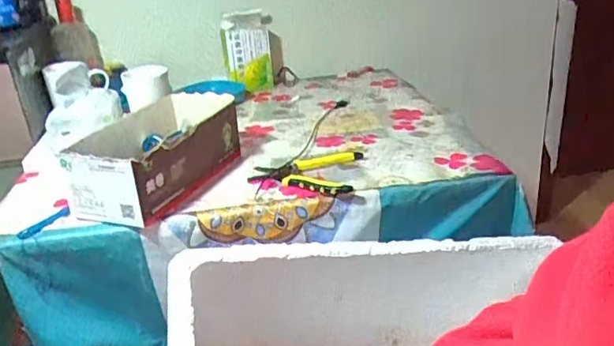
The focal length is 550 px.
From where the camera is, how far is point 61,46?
107.9 centimetres

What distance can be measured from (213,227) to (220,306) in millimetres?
104

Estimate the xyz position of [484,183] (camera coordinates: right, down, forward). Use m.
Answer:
(0.245, 0.015, 0.764)

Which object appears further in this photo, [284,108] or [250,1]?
[250,1]

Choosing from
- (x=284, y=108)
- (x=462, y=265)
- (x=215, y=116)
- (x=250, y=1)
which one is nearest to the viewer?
(x=462, y=265)

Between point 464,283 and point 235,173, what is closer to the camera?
point 464,283

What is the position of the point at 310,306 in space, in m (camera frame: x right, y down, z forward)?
(0.005, 0.175, 0.728)

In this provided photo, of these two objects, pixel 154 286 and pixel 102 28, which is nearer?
pixel 154 286

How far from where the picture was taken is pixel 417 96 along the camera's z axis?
43.52 inches

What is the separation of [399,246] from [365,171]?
0.489 ft

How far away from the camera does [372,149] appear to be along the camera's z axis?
860 mm

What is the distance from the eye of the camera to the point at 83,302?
0.752m

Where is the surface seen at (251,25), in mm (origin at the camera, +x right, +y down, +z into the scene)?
(-116, -306, 1149)

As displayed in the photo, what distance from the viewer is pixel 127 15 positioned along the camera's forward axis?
1335mm

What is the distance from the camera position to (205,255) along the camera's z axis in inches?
24.66

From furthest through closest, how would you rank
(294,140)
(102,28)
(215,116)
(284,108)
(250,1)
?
(102,28), (250,1), (284,108), (294,140), (215,116)

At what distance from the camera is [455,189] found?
0.757 metres

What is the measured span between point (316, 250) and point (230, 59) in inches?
24.60

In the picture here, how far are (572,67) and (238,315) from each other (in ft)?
4.107

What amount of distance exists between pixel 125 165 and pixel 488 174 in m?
0.482

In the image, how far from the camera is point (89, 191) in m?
0.708

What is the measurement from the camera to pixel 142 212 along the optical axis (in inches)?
27.20

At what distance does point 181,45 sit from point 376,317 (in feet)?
2.621
